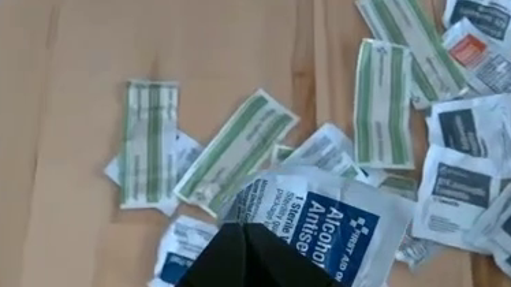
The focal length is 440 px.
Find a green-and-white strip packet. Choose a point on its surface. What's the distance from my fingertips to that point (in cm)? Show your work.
Where the fingertips would meet: at (247, 239), depth ≈ 10.9 cm
Green-and-white strip packet: at (260, 123), depth ≈ 28.2 cm
Ahead = object depth - fingertip depth = 28.2 - 10.9 = 17.3 cm
Right of the fingertips ≈ 2.5 cm
Down from the fingertips ≈ -4.4 cm
Distance = √(ahead² + right² + down²) = √(17.3² + 2.5² + (-4.4)²) = 18.0 cm
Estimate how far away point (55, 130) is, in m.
0.29
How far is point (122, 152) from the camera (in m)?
0.28
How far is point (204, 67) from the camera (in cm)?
29.7
